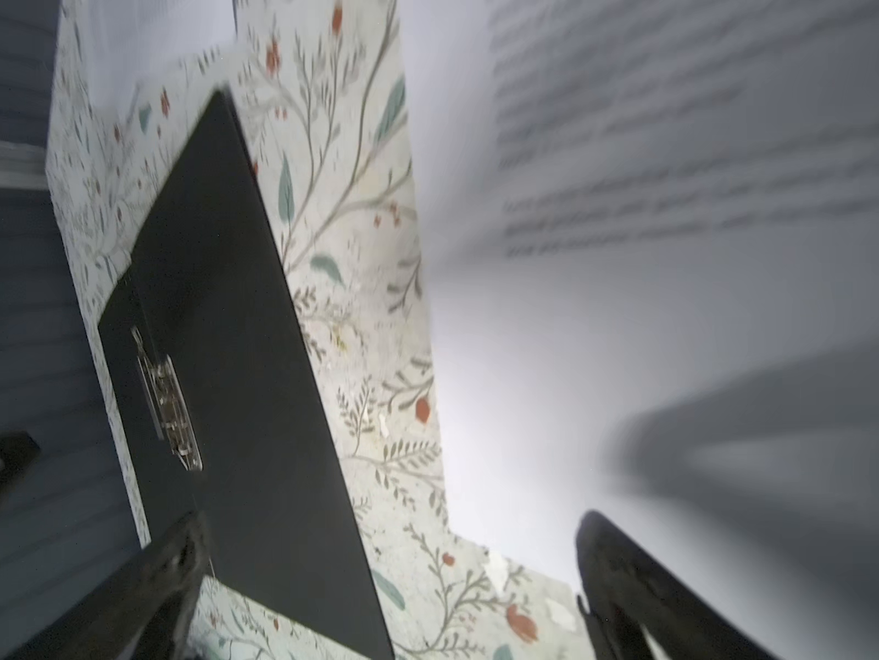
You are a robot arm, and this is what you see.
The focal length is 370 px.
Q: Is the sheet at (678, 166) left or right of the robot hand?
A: right
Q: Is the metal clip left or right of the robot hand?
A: left
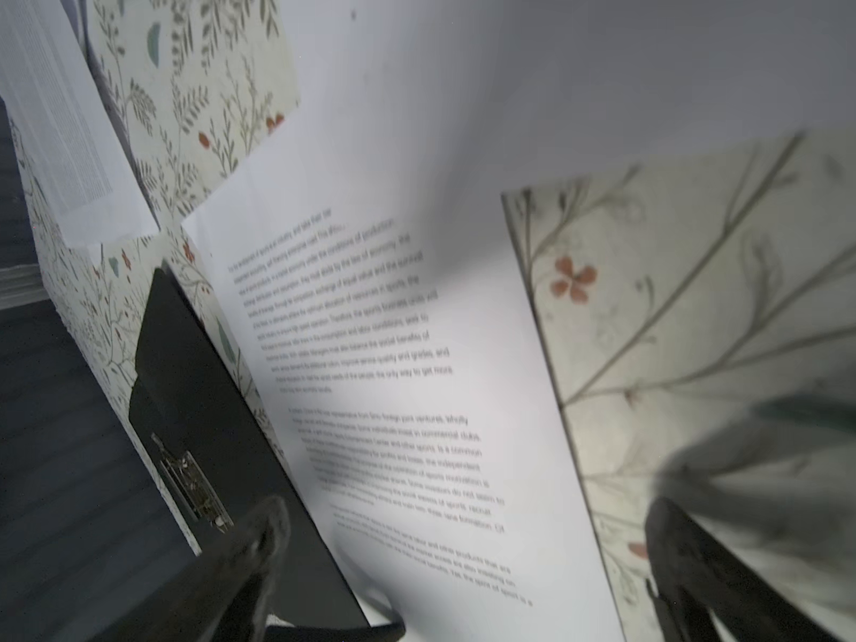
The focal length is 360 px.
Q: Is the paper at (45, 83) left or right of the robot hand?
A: left
